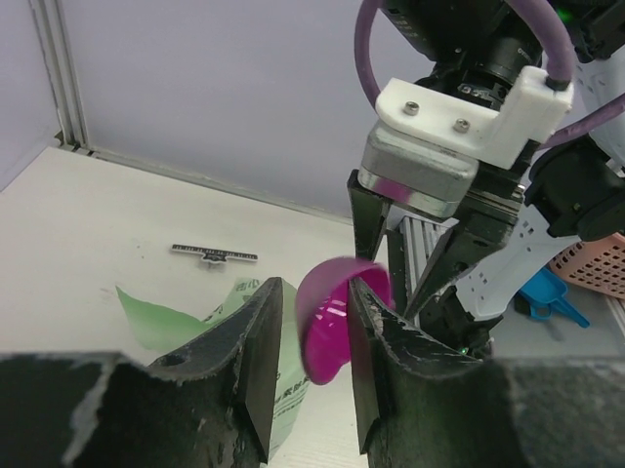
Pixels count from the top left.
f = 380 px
From the viewpoint of this photo, pixel 211,293 is 618 mm away.
Seen from the camera, pixel 31,85 lies at a depth of 642 mm.
Measured from the camera, pixel 497,212 is 191 mm away.
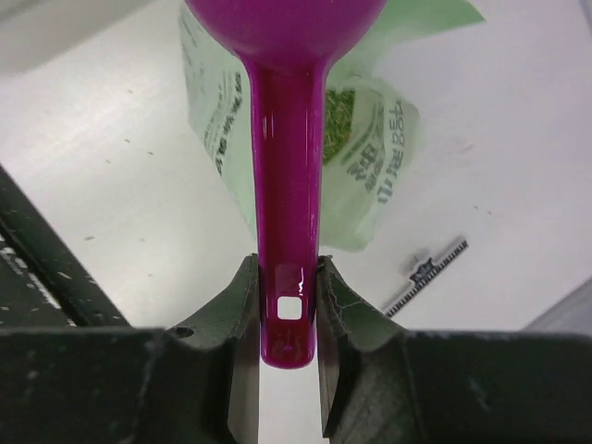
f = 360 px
From the viewpoint of this photo, pixel 137,44 is 376 mm away.
Seen from the camera, pixel 292,348 lies at a depth of 138 mm.
Measured from the camera, pixel 19,320 is 386 mm away.
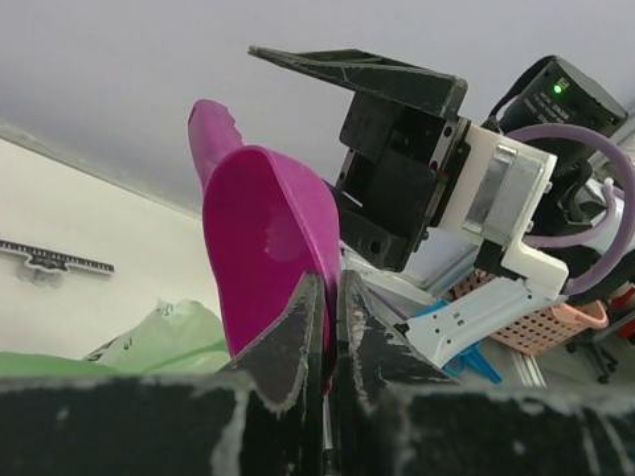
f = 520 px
From the viewpoint of this photo, pixel 302,86 is 722 mm away.
Seen from the camera, pixel 56,298 lies at a depth of 574 mm.
Measured from the camera, pixel 97,24 is 640 mm away.
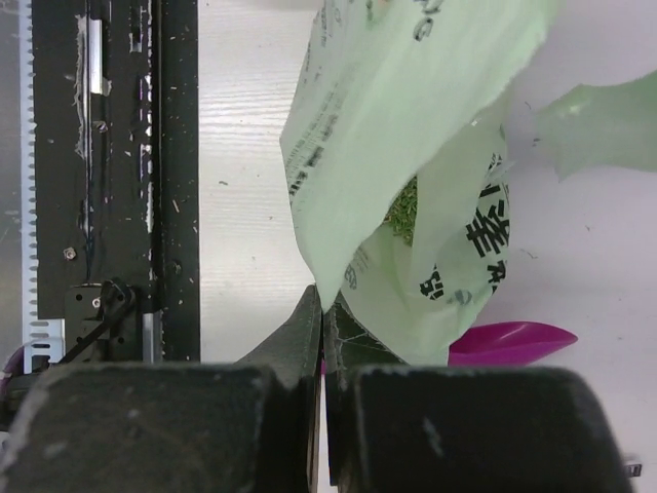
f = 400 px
From the viewpoint of this photo, pixel 644,257 is 361 mm away.
Seen from the camera, pixel 28,317 lies at a depth of 382 mm.
Measured from the camera, pixel 438,121 is 107 mm away.
